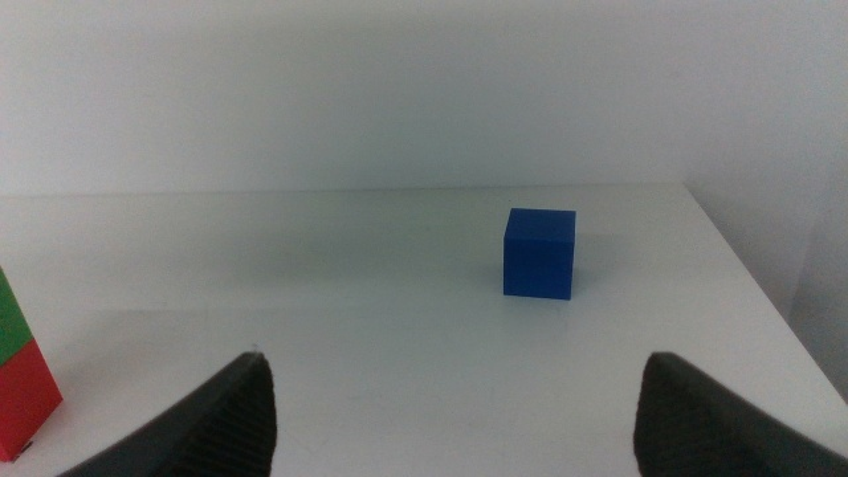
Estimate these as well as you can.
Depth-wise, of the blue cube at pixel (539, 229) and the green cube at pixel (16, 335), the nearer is the green cube.
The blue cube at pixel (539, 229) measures 2 inches across.
